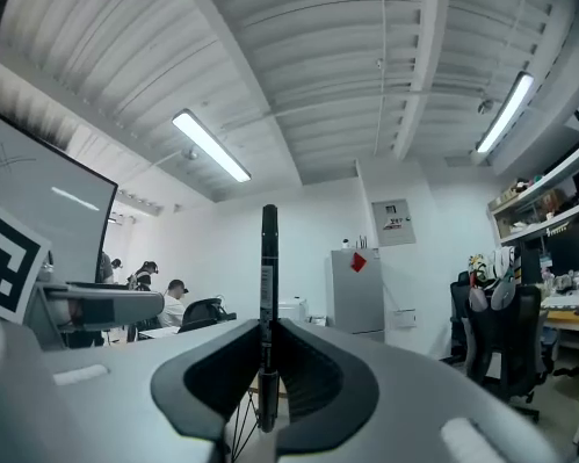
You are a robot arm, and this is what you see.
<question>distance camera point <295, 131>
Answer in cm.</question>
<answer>Roughly 196.6 cm.</answer>
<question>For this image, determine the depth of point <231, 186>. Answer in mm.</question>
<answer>Approximately 3030 mm.</answer>
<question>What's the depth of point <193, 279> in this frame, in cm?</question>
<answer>It's 286.2 cm away.</answer>
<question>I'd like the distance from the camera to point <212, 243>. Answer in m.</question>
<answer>I'd estimate 2.943 m.</answer>
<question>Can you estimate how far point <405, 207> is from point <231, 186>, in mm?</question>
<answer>Approximately 2766 mm.</answer>
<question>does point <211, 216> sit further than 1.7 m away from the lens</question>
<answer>yes</answer>
